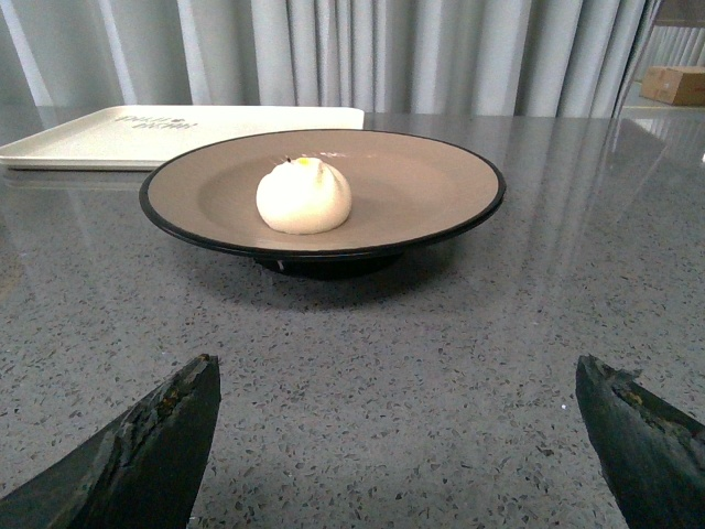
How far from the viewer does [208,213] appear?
0.27m

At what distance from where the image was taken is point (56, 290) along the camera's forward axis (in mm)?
250

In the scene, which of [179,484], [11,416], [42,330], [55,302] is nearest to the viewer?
[179,484]

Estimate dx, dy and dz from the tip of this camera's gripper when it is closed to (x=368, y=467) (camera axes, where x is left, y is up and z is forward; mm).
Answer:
(2, -47, 53)

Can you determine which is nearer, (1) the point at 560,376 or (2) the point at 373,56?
(1) the point at 560,376

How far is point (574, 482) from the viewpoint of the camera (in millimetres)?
149

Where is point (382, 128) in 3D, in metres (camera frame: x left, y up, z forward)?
(-0.042, 0.196, 0.608)

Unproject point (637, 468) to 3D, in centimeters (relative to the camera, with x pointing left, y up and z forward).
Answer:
(-5.3, -3.7, 8.0)

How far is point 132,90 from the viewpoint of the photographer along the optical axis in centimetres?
69.6

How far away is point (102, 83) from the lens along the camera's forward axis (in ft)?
2.41

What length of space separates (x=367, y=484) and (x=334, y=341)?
7.6cm

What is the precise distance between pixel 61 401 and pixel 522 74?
726 millimetres

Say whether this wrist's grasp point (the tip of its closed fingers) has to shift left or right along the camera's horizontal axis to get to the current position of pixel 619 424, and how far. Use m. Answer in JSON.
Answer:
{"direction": "right", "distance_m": 0.044}

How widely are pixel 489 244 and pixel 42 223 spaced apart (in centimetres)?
33.2

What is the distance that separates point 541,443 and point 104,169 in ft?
1.48

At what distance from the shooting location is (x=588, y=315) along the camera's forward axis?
232 millimetres

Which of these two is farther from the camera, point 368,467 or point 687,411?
point 687,411

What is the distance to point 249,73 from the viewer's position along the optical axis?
700mm

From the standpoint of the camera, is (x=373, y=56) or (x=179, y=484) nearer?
(x=179, y=484)

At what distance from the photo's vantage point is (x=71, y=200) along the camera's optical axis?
1.223ft

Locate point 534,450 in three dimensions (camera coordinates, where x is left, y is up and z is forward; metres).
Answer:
(-0.067, -0.066, 0.159)

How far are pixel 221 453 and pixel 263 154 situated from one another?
247mm

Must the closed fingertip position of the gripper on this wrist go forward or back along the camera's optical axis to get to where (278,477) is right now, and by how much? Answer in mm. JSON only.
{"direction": "forward", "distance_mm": 49}

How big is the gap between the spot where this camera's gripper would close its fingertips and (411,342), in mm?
115

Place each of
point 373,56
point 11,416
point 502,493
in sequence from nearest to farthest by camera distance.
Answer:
1. point 502,493
2. point 11,416
3. point 373,56

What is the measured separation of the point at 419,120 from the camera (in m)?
0.65

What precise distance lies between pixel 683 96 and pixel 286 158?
0.74 meters
